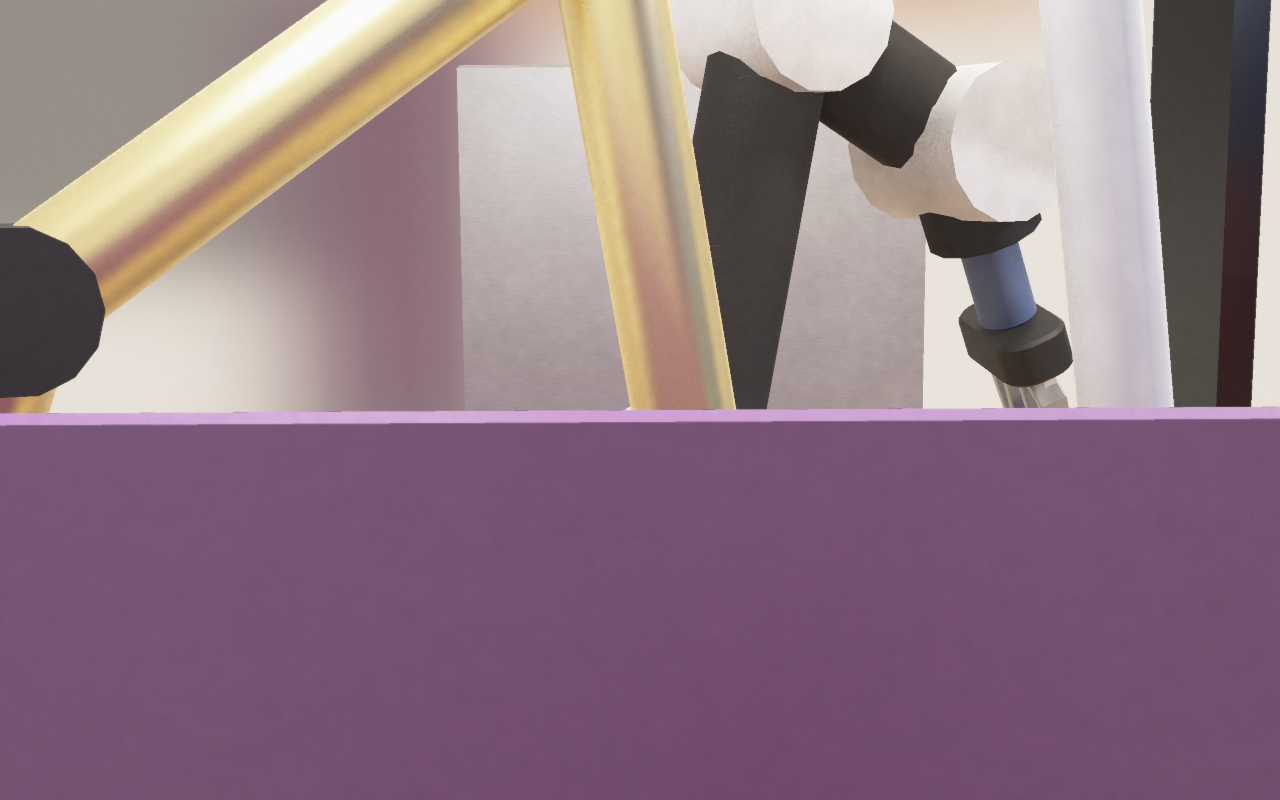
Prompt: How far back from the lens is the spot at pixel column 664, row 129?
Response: 75.9 cm

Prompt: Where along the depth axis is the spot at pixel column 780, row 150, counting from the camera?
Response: 102.4 cm

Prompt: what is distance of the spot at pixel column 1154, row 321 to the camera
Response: 89.7 cm

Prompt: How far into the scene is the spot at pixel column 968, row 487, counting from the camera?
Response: 39.2 cm

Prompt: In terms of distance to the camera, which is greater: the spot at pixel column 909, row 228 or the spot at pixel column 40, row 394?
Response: the spot at pixel column 909, row 228

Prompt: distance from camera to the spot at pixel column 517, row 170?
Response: 205.1 cm

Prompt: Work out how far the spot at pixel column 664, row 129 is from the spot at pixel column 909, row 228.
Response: 134.3 cm

